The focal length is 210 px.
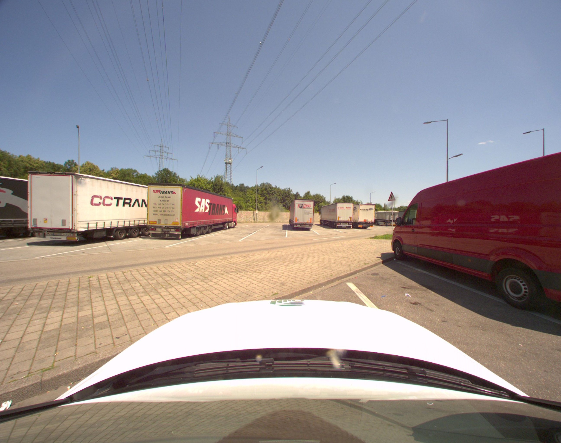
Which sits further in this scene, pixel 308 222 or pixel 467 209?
pixel 308 222

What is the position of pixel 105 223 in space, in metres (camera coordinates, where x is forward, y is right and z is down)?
(13.25, -11.33, 0.20)

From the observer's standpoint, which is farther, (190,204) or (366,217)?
(366,217)

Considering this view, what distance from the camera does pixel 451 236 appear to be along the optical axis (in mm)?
5138

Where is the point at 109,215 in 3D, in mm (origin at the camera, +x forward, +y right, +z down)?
(13630, -11344, -291)

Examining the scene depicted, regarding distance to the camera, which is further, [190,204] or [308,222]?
[308,222]

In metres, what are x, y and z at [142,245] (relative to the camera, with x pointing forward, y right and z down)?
(12.60, -8.51, 1.51)

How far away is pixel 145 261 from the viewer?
7.69m

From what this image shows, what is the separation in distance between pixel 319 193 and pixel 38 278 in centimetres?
7326

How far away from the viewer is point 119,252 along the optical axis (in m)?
10.3

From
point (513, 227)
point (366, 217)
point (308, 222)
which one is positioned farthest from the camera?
point (366, 217)

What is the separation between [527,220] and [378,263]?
13.6ft

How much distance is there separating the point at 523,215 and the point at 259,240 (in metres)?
14.1

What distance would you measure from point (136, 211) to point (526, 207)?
19785mm

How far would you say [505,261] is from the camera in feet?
13.3

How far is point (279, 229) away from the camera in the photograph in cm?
2785

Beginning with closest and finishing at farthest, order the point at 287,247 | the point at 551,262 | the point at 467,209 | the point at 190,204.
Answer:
the point at 551,262, the point at 467,209, the point at 287,247, the point at 190,204

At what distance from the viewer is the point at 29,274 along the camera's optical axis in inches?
234

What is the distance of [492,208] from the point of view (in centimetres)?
410

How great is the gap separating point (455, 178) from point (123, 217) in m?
18.3

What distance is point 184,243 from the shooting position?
1403 centimetres

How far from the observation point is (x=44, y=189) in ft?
37.5

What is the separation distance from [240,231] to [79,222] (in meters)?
14.1
